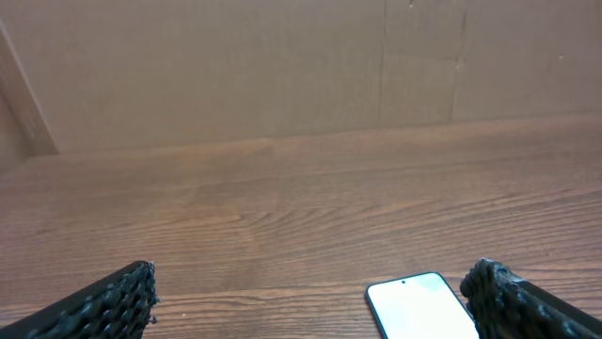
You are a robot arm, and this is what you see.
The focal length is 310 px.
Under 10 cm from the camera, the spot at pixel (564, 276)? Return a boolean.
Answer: False
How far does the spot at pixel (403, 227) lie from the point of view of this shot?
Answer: 36 cm
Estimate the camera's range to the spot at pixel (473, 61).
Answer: 57 cm
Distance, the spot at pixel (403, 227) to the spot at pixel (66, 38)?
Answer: 63 cm
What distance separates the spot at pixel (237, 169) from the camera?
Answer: 51 cm
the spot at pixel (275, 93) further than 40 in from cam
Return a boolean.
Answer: False
